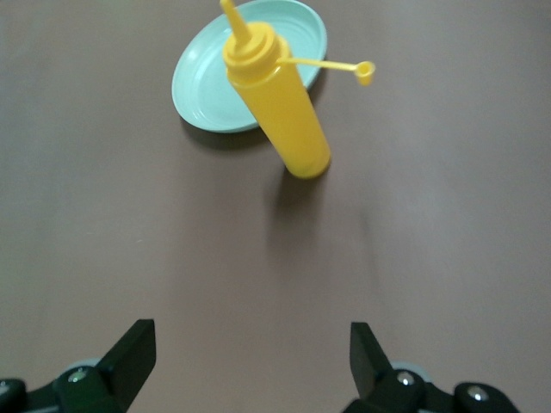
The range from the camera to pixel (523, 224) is 25 centimetres.
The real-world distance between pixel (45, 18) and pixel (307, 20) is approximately 62 centimetres.
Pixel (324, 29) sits 37 centimetres from the camera.
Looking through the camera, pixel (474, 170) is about 28 centimetres away.
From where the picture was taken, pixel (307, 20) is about 39 centimetres away.
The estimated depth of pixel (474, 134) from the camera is 29 centimetres.
